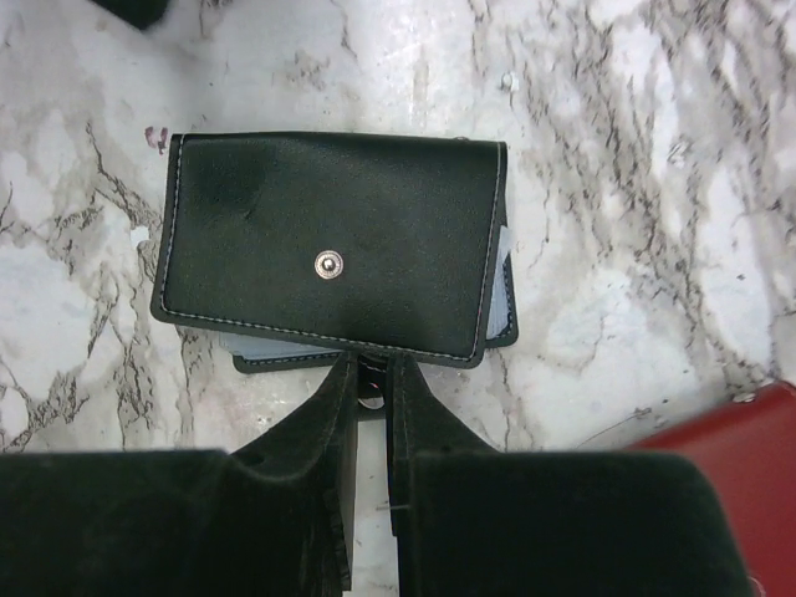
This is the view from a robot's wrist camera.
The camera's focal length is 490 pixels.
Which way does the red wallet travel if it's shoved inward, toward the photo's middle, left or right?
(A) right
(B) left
(B) left
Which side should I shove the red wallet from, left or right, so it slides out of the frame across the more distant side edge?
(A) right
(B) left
(A) right
